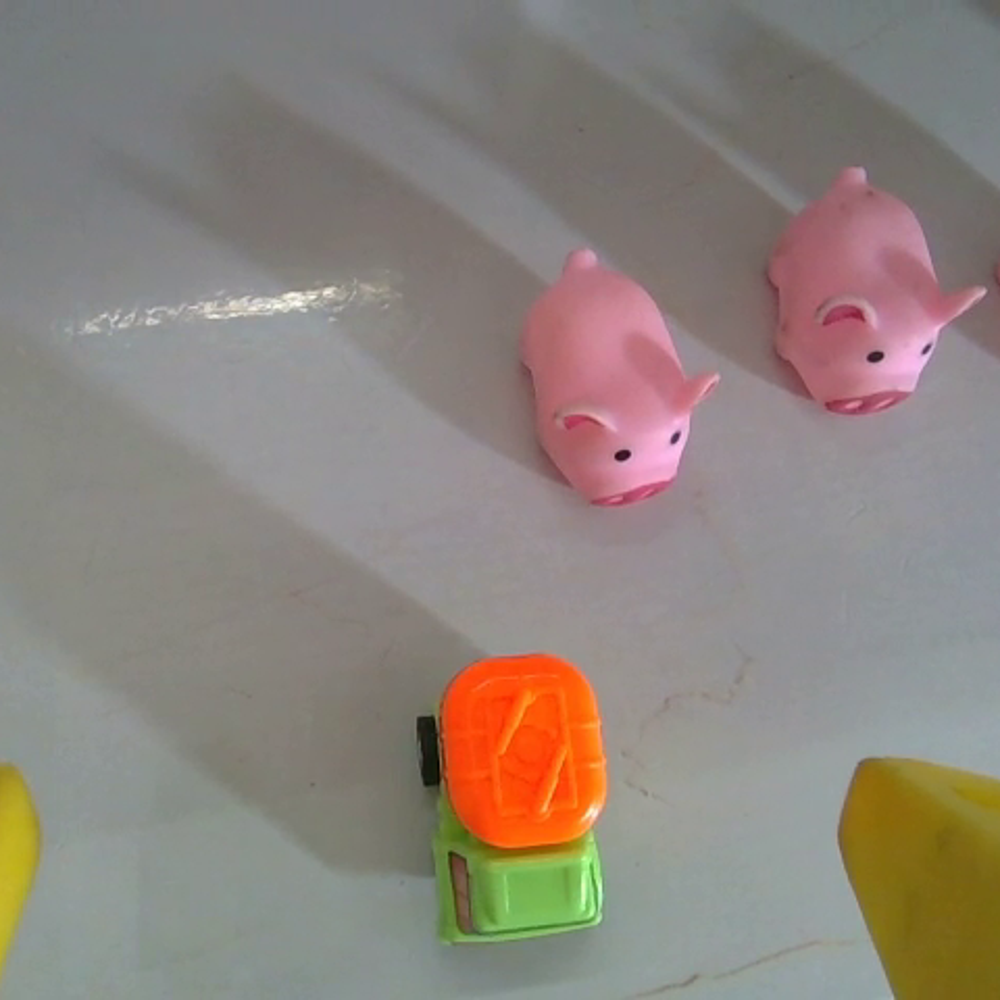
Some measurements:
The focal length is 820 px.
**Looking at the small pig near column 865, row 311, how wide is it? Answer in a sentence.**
To grasp the small pig near column 865, row 311, the gripper must open about 0.04 m.

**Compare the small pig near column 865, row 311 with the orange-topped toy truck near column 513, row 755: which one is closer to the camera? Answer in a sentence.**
Weighing the small pig near column 865, row 311 against the orange-topped toy truck near column 513, row 755 for camera distance, the nearer is the orange-topped toy truck.

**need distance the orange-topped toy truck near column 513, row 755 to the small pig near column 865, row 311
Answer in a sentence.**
From the orange-topped toy truck near column 513, row 755 to the small pig near column 865, row 311 it is 0.11 m.

